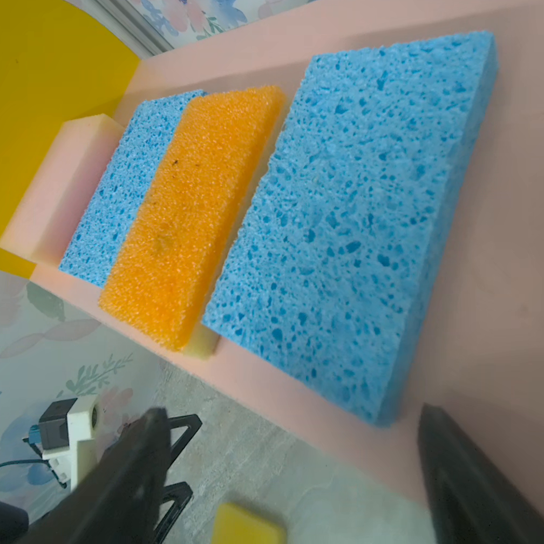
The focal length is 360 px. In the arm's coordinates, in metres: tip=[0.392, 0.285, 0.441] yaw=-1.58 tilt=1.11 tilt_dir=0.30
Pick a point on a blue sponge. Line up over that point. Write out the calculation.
Blue sponge: pixel (323, 291)
Going straight down, the gripper lands at: (331, 432)
Error right in the picture ≈ 0.008 m, ignoring height (the point only appears left of the landing spot because of the viewpoint)
Error up in the picture ≈ 0.036 m
Picture right, in the arm's axes = (cos(yaw), sin(yaw)) = (cos(-1.58), sin(-1.58)) = (-0.009, -1.000)
Picture up, in the arm's axes = (-sin(yaw), cos(yaw)) = (1.000, -0.009)
Move = error right × picture right + error up × picture up = 0.008 × (-0.009, -1.000) + 0.036 × (1.000, -0.009) = (0.036, -0.008) m
Target = tip + move = (0.392, 0.285) + (0.036, -0.008) = (0.428, 0.277) m
Length of the move = √(0.036² + (-0.008)²) = 0.037 m
Already lined up (within 0.02 m)? 0.037 ≥ 0.02, so no
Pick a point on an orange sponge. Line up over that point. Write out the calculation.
Orange sponge: pixel (164, 273)
Going straight down, the gripper lands at: (331, 432)
Error right in the picture ≈ -0.066 m
Error up in the picture ≈ 0.057 m
Picture right, in the arm's axes = (cos(yaw), sin(yaw)) = (cos(-1.58), sin(-1.58)) = (-0.009, -1.000)
Picture up, in the arm's axes = (-sin(yaw), cos(yaw)) = (1.000, -0.009)
Move = error right × picture right + error up × picture up = -0.066 × (-0.009, -1.000) + 0.057 × (1.000, -0.009) = (0.058, 0.065) m
Target = tip + move = (0.392, 0.285) + (0.058, 0.065) = (0.450, 0.350) m
Length of the move = √(0.058² + 0.065²) = 0.087 m
Already lined up (within 0.02 m)? 0.087 ≥ 0.02, so no
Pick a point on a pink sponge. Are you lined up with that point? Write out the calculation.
Pink sponge: pixel (42, 226)
Going straight down, the gripper lands at: (331, 432)
Error right in the picture ≈ -0.182 m
Error up in the picture ≈ 0.113 m
Picture right, in the arm's axes = (cos(yaw), sin(yaw)) = (cos(-1.58), sin(-1.58)) = (-0.009, -1.000)
Picture up, in the arm's axes = (-sin(yaw), cos(yaw)) = (1.000, -0.009)
Move = error right × picture right + error up × picture up = -0.182 × (-0.009, -1.000) + 0.113 × (1.000, -0.009) = (0.115, 0.181) m
Target = tip + move = (0.392, 0.285) + (0.115, 0.181) = (0.507, 0.466) m
Length of the move = √(0.115² + 0.181²) = 0.214 m
Lined up (within 0.02 m)? 0.214 ≥ 0.02, so no
